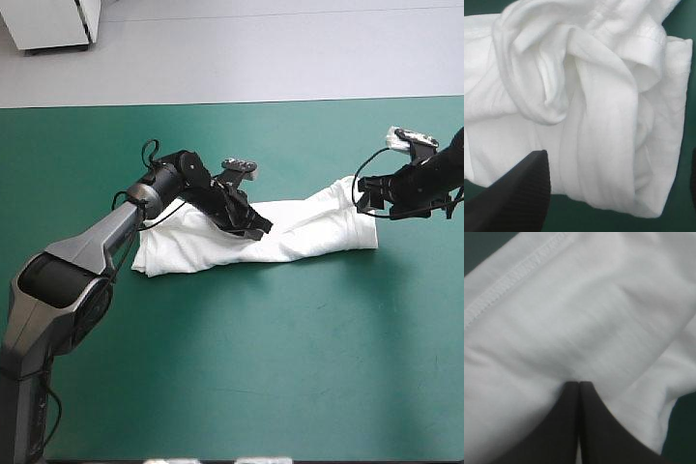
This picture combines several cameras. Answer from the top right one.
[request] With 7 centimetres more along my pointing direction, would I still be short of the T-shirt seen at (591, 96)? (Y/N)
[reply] N
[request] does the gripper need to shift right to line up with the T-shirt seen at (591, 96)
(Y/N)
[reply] N
